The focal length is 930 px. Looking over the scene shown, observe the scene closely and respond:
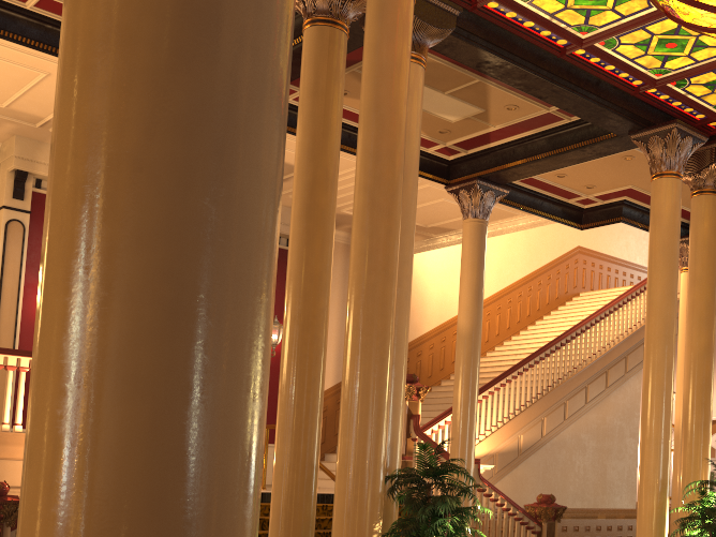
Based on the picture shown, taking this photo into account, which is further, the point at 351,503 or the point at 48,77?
the point at 48,77

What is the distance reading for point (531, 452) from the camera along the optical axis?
15118mm

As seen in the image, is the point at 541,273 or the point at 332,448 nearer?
the point at 332,448

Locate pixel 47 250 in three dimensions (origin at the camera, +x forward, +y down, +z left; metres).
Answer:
(1.44, -0.02, 0.45)

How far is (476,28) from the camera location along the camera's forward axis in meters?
9.14

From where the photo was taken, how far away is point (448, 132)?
12241 mm

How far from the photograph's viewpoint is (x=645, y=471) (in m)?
9.91

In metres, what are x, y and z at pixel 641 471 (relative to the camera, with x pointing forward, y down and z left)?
(9.97, 2.24, -3.19)

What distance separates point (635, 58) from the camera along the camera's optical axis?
973cm

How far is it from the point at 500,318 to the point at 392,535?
13.6 m

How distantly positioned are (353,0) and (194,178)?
676cm

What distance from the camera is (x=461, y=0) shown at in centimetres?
891

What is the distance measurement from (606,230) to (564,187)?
31.5 ft

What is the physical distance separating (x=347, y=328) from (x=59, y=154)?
5295mm

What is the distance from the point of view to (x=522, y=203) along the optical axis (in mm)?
14267

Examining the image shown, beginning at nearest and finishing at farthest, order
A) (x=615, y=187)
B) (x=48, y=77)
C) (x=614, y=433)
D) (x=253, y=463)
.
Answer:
(x=253, y=463)
(x=48, y=77)
(x=615, y=187)
(x=614, y=433)

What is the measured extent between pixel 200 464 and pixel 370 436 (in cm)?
521

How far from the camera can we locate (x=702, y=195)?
11.1 meters

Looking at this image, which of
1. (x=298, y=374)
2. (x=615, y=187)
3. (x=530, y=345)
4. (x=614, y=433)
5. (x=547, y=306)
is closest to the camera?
(x=298, y=374)

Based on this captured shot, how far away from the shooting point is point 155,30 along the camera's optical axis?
1.43 meters

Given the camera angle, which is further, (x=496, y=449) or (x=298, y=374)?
(x=496, y=449)

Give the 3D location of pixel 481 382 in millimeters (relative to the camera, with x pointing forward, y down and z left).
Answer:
(18169, 2220, -2464)

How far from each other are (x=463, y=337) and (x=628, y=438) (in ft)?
19.2
